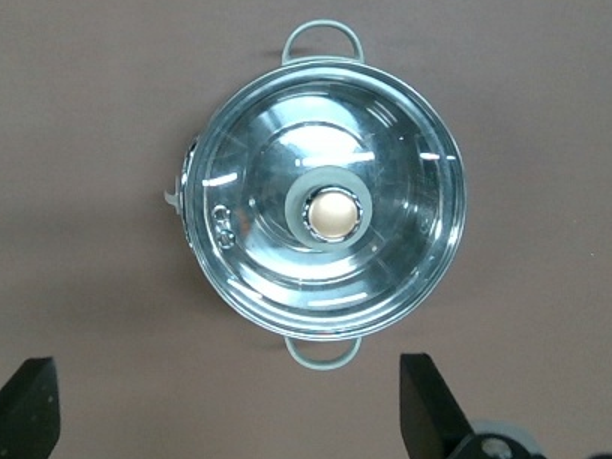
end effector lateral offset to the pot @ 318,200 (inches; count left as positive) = -2.1
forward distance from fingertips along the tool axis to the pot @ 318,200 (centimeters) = 28.7
